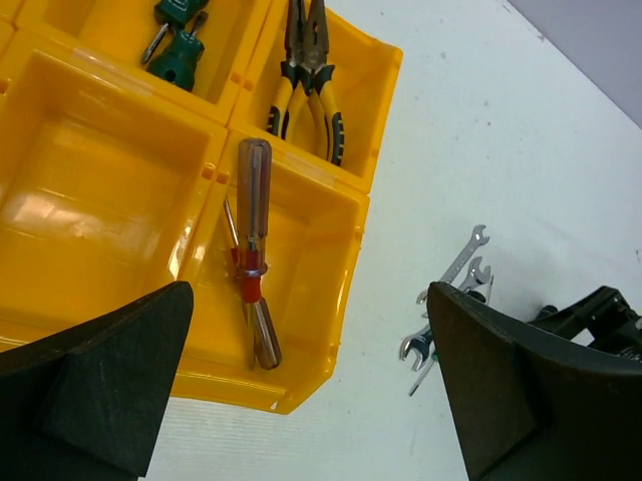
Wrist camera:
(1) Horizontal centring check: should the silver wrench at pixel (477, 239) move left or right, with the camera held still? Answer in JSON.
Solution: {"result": "left"}
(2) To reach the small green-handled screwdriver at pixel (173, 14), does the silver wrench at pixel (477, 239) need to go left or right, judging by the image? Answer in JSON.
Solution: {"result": "left"}
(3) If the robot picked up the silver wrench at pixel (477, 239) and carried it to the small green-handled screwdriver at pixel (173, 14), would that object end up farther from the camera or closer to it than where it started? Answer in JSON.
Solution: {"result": "closer"}
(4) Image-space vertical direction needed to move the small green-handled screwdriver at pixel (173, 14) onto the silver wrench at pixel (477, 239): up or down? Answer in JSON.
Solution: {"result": "down"}
